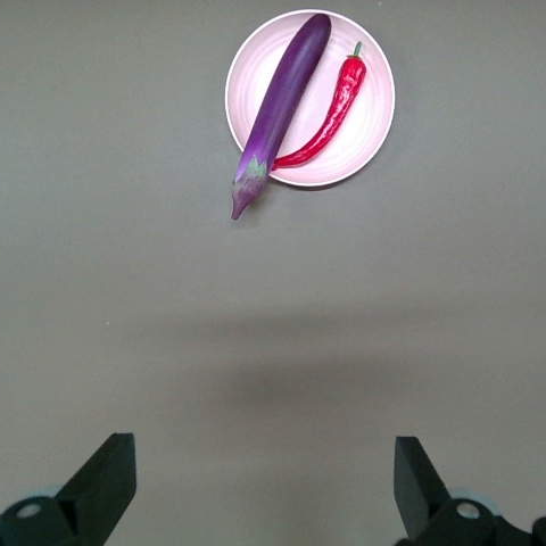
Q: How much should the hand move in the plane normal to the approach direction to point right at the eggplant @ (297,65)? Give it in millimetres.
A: right: 13 mm, then up: 269 mm
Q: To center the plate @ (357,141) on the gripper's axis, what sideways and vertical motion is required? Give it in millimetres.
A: right: 86 mm, then up: 194 mm
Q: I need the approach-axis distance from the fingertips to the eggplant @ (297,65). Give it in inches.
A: around 13.8 in
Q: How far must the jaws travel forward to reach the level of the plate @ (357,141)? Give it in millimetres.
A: around 386 mm
